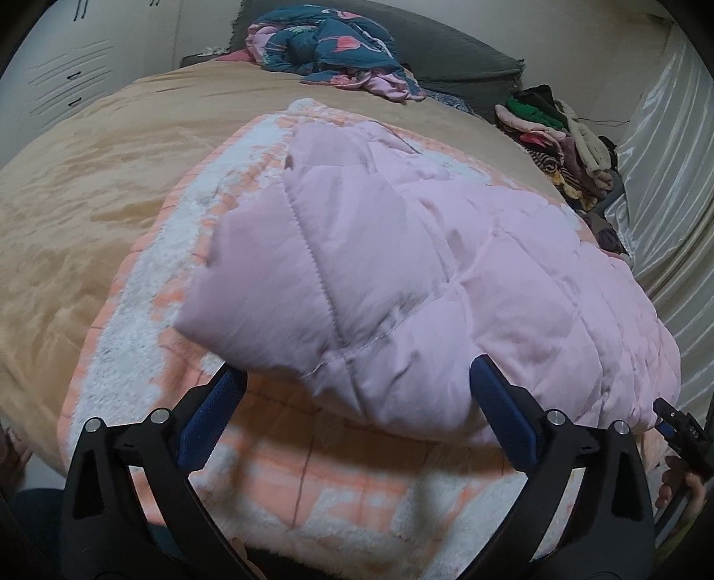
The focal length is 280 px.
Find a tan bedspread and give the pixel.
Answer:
[89,200]

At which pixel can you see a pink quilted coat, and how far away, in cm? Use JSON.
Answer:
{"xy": [424, 267], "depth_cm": 12.1}

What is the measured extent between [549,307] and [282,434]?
17.9cm

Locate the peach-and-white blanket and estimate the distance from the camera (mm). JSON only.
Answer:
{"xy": [312, 473], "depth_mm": 140}

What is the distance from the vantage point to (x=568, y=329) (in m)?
0.130

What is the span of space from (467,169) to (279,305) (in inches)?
24.88

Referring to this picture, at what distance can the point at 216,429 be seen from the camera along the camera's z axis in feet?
0.252

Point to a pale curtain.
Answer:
(670, 178)

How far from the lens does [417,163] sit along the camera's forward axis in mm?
215

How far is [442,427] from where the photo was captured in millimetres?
107

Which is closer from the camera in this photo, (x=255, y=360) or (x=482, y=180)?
(x=255, y=360)

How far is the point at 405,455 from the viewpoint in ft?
0.528

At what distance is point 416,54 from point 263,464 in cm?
217.5

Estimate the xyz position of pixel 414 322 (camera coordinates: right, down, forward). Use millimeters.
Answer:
(23, 16, 109)

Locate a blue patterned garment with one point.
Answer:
(325,45)

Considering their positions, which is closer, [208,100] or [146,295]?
[146,295]

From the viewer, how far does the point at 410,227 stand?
4.90 inches

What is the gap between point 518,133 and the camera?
54.02 inches

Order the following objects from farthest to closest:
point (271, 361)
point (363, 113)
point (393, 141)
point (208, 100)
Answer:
point (363, 113)
point (208, 100)
point (393, 141)
point (271, 361)

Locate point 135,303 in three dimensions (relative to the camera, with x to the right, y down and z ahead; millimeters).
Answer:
(-170, 15, 159)

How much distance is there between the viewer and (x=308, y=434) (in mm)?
154

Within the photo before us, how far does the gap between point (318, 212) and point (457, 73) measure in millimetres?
2120
